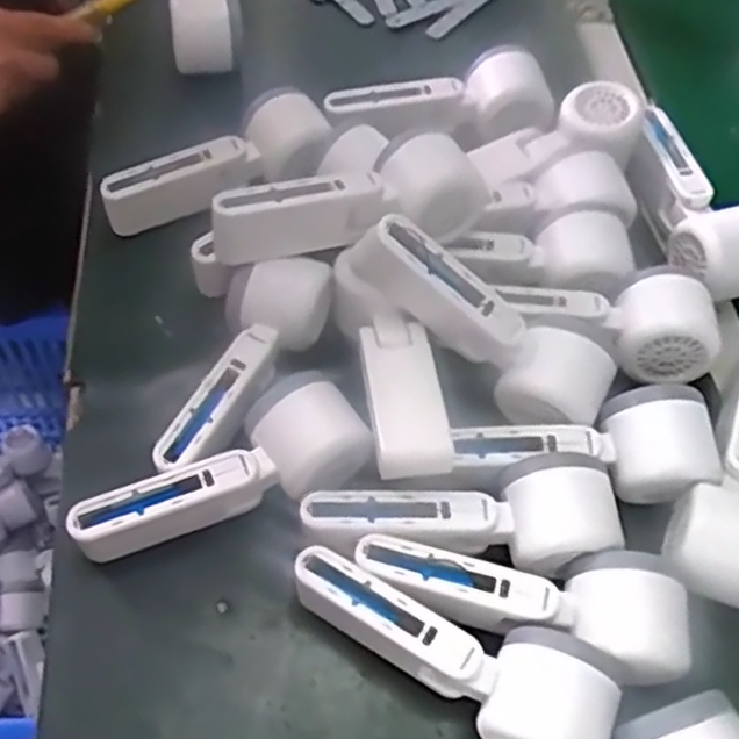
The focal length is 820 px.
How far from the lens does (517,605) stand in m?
0.409

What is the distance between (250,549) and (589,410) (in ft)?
0.684

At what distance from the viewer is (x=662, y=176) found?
1.967 feet

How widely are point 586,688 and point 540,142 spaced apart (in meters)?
0.390

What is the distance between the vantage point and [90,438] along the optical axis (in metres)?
0.464

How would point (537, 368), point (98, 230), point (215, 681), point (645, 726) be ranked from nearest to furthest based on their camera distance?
1. point (645, 726)
2. point (215, 681)
3. point (537, 368)
4. point (98, 230)

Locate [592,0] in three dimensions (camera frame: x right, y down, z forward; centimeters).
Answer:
(19.4, -32.3, 76.3)

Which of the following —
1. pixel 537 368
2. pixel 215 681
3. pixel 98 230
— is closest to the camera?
pixel 215 681

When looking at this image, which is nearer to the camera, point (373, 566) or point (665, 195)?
point (373, 566)

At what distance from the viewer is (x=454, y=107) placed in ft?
2.055

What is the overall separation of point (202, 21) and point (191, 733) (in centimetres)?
50.6

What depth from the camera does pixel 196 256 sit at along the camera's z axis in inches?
20.50

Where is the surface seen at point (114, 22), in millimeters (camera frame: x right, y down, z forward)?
(-198, -267, 637)

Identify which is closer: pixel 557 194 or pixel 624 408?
pixel 624 408

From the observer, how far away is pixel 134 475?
0.431 meters

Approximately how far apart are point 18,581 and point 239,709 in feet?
2.301

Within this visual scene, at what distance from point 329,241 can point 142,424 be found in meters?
0.157

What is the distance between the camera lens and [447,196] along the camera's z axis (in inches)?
20.48

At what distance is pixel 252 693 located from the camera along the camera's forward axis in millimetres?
414

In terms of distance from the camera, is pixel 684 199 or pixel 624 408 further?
pixel 684 199

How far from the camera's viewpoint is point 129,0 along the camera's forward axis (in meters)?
0.638

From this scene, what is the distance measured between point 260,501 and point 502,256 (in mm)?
223

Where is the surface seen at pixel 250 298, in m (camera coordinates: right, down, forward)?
(-0.072, -0.042, 0.489)
